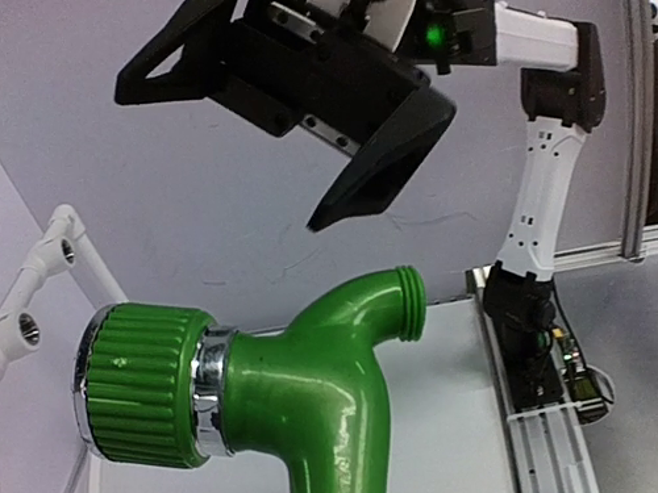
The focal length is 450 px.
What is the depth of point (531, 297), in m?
0.52
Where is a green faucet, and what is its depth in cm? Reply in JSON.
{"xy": [175, 389], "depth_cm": 8.1}
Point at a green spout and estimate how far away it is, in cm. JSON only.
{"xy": [304, 401], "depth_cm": 8.7}
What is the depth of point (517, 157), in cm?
61.4
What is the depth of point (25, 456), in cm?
61.1
